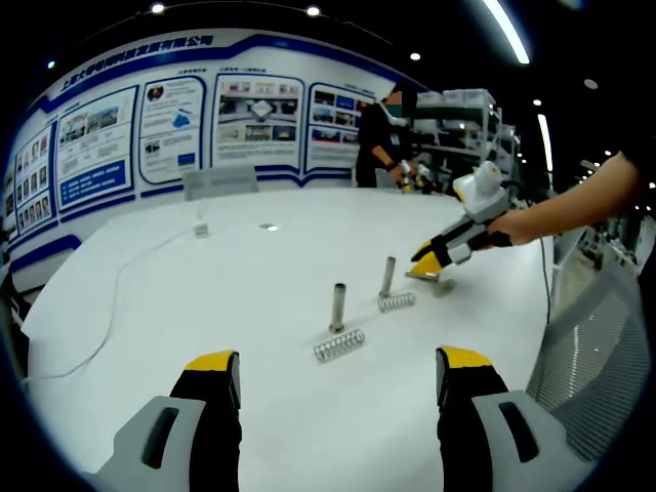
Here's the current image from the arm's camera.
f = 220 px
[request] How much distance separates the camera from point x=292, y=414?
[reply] I'd estimate 5.3 in.
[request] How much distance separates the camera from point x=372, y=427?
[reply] I'd estimate 5.0 in.
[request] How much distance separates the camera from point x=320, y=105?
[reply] I'd estimate 80.2 in.
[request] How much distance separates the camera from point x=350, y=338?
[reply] I'd estimate 8.2 in.
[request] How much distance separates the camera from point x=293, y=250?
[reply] I'd estimate 16.4 in.
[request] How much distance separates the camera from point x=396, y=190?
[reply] I'd estimate 58.1 in.
